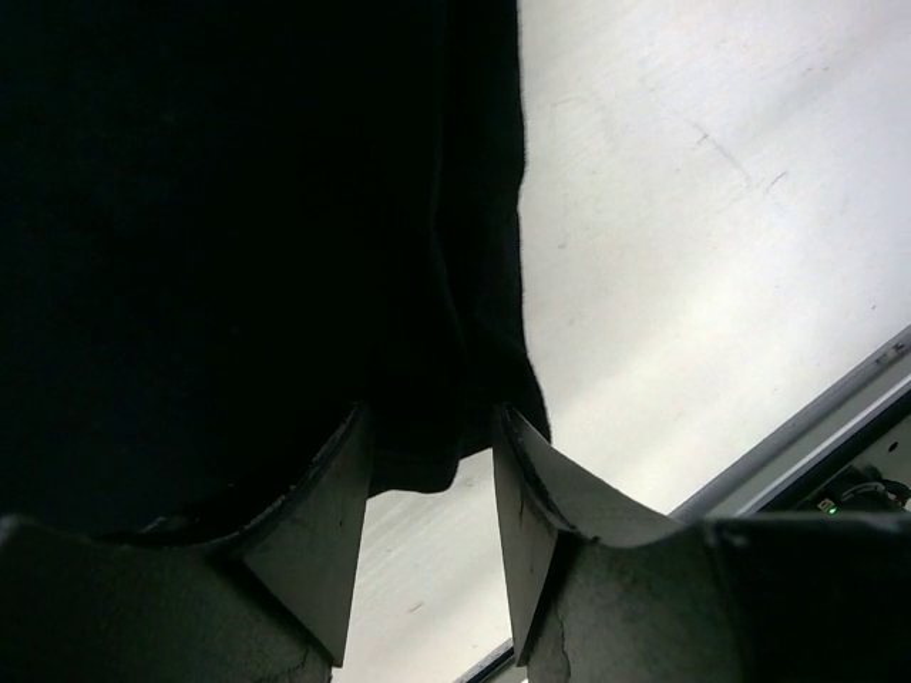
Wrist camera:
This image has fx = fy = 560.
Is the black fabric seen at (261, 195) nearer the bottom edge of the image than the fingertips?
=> no
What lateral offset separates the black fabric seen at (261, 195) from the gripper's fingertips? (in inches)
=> left: 1.5
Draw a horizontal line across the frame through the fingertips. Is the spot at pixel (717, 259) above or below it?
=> above
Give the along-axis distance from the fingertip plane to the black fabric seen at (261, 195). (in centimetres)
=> 2.2
